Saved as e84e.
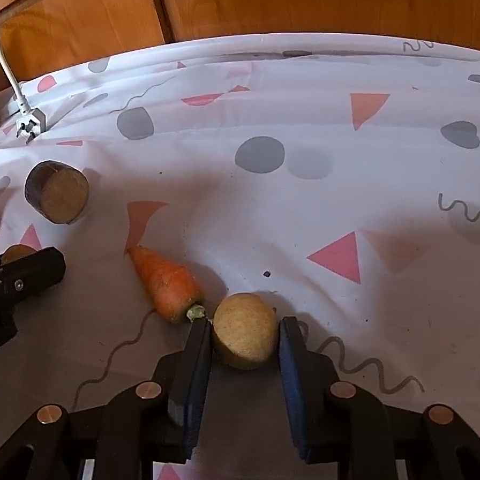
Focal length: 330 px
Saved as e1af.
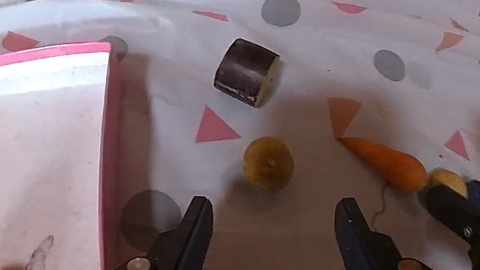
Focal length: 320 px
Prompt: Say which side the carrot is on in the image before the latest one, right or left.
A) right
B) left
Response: B)

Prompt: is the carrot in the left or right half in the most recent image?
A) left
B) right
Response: B)

